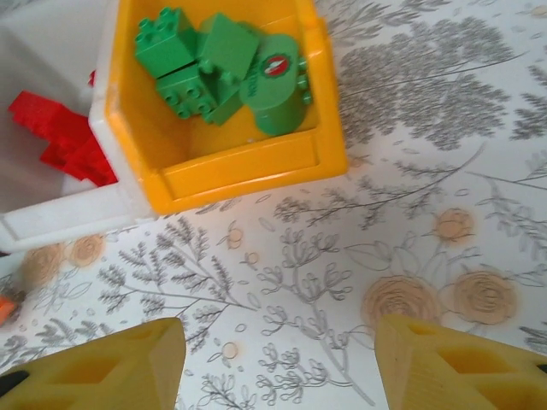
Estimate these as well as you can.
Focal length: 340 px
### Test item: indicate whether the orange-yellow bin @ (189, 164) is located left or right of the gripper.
To center on the orange-yellow bin @ (189, 164), the arm must translate left.

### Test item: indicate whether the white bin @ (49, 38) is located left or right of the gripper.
To center on the white bin @ (49, 38), the arm must translate left.

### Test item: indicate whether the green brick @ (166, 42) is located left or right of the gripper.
To center on the green brick @ (166, 42), the arm must translate left.

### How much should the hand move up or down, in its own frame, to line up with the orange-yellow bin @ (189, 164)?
To bring the jaws onto the orange-yellow bin @ (189, 164) vertically in the wrist view, the gripper should travel 1.2 cm up.

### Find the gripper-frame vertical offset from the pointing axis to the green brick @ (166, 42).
The up/down move of the end effector in its own frame that lines it up with the green brick @ (166, 42) is 7.6 cm up.

